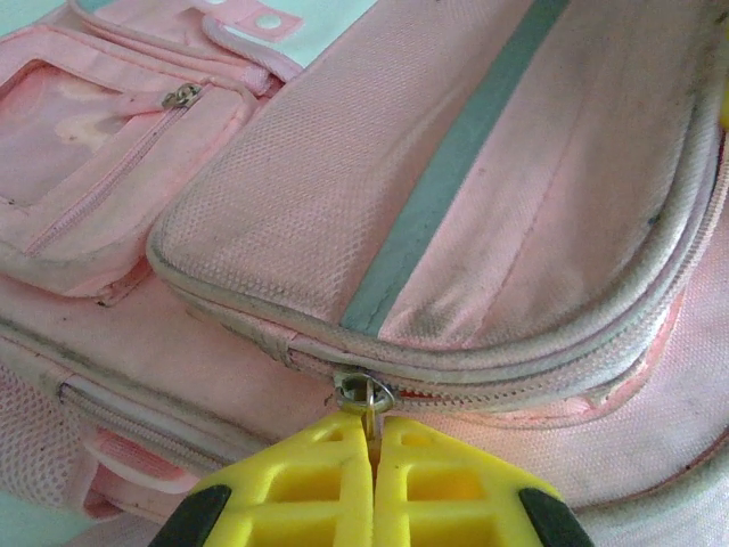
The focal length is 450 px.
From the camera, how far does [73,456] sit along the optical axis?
0.472ft

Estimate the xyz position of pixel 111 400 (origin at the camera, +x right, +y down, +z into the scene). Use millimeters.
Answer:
(-73, 36, 130)

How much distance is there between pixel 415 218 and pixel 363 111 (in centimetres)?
4.8

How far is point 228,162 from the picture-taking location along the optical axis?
133 millimetres

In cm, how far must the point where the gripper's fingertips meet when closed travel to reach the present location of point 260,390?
3.5

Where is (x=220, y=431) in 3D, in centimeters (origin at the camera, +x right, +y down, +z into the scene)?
(-3.7, 4.1, 11.8)

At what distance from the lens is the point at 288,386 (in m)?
0.114

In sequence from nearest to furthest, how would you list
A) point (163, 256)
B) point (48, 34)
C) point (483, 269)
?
point (483, 269) < point (163, 256) < point (48, 34)

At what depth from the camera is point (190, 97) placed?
19.4 cm

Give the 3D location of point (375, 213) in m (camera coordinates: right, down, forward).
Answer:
(0.003, -0.015, 0.110)

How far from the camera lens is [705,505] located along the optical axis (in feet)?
0.313

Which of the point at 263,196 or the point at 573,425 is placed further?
the point at 263,196

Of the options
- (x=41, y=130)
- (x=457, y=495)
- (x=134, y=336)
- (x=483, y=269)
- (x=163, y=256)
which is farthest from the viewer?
(x=41, y=130)

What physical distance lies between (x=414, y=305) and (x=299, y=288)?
28 millimetres

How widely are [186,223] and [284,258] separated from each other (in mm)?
31

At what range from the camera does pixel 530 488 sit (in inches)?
2.53

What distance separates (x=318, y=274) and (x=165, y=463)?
0.274ft

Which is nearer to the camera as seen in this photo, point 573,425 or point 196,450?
point 573,425

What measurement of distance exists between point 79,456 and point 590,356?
0.153 m

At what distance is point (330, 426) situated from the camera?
0.084 meters

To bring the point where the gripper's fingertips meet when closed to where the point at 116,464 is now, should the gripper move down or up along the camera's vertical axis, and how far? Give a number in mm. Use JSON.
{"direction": "down", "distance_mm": 24}

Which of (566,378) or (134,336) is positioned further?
(134,336)

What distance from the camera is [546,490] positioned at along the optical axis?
64 millimetres

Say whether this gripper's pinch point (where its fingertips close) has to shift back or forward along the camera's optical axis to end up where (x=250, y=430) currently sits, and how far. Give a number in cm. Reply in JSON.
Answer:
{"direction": "forward", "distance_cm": 2.2}

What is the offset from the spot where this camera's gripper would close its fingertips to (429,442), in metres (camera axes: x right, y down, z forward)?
(0.010, -0.005, -0.015)

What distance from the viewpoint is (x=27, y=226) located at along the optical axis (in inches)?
6.44
